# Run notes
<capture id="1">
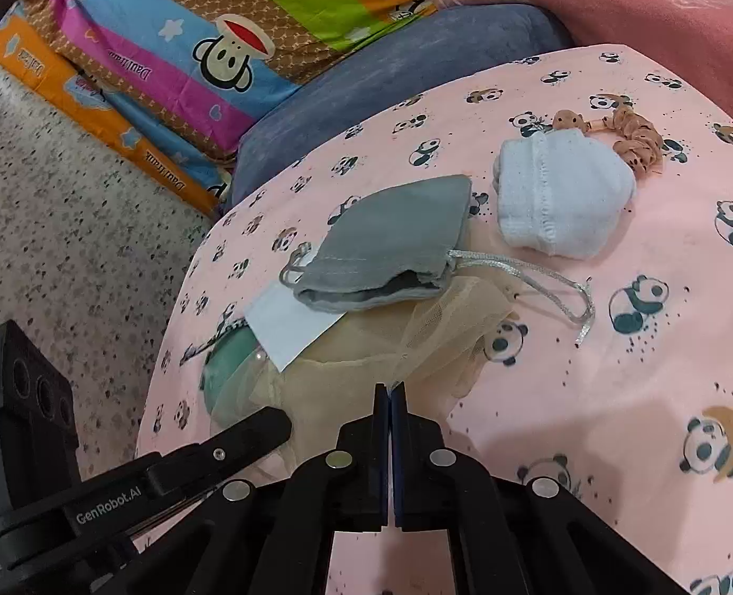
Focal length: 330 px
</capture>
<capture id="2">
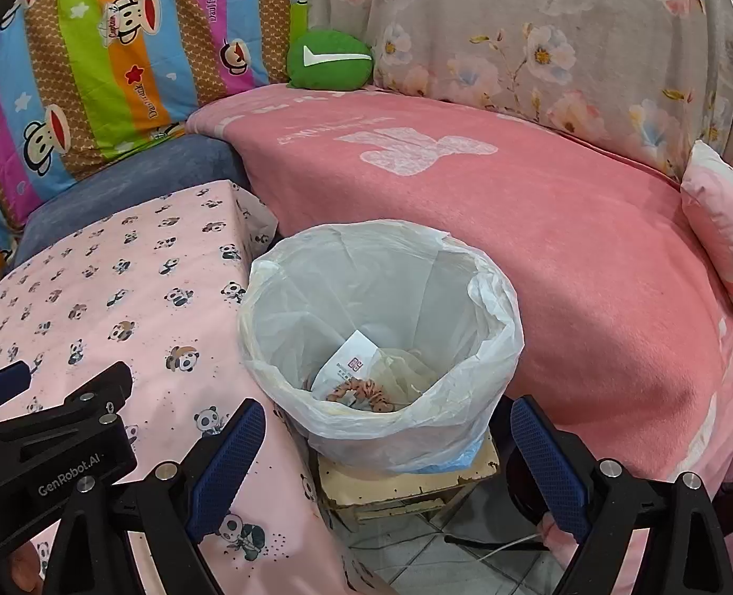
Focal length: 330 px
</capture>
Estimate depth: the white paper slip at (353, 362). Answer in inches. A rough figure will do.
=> Approximately 17 in
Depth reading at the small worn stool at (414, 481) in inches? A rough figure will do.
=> Approximately 16 in
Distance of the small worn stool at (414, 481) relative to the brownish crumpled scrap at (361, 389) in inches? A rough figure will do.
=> Approximately 7 in
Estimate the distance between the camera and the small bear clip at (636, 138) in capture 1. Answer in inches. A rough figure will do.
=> Approximately 5 in
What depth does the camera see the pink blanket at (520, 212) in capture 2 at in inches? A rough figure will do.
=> Approximately 15 in
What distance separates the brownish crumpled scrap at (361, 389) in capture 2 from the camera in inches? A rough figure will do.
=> Approximately 15 in
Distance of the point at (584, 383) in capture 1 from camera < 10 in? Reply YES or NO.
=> YES
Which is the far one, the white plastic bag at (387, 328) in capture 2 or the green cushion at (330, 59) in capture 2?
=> The green cushion
